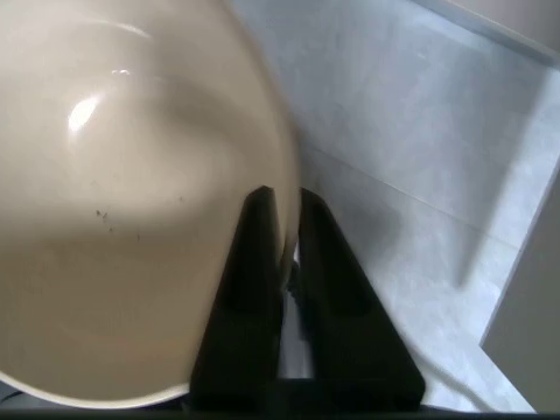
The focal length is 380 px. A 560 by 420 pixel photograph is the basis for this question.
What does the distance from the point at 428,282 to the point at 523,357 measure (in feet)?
0.70

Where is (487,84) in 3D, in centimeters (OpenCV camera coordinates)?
(33.3, -20.2, 63.2)

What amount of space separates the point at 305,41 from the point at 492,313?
0.58 meters

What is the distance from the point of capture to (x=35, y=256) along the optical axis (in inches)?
6.22

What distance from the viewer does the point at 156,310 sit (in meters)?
0.15

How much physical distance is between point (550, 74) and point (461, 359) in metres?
0.50

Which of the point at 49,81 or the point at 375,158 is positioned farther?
the point at 375,158

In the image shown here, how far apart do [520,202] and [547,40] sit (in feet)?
0.88

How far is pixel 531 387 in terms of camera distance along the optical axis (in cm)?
46.6

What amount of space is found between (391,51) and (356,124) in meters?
0.13

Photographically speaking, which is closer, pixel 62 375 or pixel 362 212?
pixel 62 375

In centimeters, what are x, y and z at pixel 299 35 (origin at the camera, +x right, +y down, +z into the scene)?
(3.1, -29.4, 64.2)

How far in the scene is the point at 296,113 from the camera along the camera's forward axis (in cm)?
66.7

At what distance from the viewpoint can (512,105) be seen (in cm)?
63.6

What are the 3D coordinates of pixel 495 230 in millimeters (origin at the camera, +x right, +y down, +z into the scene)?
(368, 35, 676)

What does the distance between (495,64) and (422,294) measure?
398 mm

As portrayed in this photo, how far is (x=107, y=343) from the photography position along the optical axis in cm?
15.0

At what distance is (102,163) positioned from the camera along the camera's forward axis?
167mm

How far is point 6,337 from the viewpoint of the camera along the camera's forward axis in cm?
13.9

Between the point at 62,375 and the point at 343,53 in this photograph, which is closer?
the point at 62,375

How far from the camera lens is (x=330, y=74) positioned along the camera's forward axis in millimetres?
651
